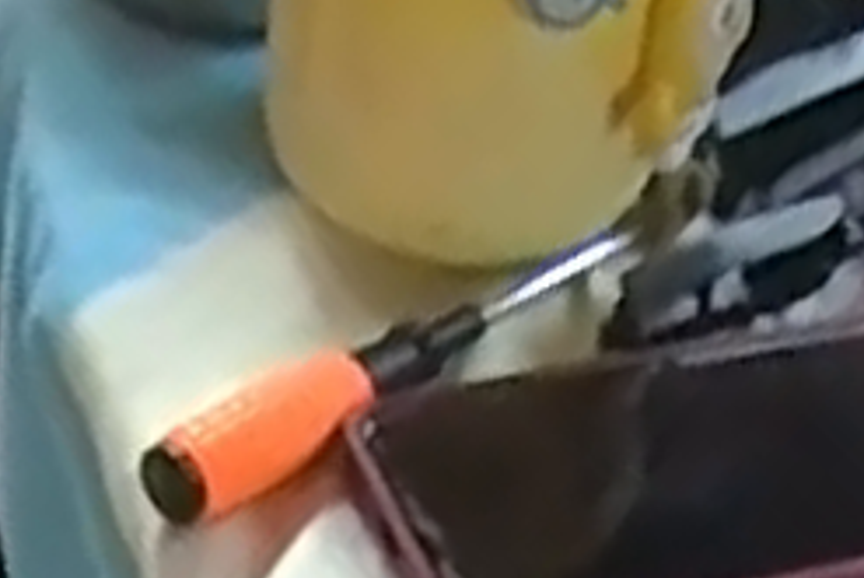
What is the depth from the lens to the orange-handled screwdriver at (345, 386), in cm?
53.2
